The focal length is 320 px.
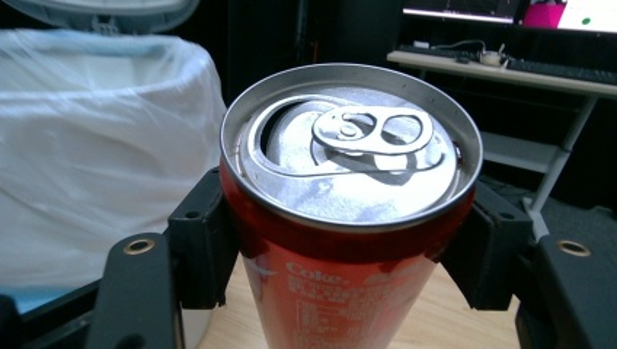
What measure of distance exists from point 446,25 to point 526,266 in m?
1.753

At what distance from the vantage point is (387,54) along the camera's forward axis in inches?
55.76

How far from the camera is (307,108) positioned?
3.60 inches

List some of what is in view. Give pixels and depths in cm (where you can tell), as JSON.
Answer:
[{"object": "bag", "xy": [93, 146]}, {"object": "can", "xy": [349, 167], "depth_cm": 7.6}]

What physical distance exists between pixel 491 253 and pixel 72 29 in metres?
0.372

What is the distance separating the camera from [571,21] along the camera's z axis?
1.300 metres

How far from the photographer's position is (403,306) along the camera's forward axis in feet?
0.275

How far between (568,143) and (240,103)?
1.778 m

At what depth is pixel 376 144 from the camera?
0.079 meters

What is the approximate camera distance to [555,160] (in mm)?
1467

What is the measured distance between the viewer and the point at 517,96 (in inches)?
58.29

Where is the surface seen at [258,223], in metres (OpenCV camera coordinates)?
(-0.011, 0.011, 0.069)

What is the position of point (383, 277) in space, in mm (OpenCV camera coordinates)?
(17, 23, 69)

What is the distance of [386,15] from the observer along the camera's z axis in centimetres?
140.5

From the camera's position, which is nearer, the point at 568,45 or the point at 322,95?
the point at 322,95

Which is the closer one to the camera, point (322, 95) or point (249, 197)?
point (249, 197)

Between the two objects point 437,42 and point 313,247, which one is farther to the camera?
point 437,42
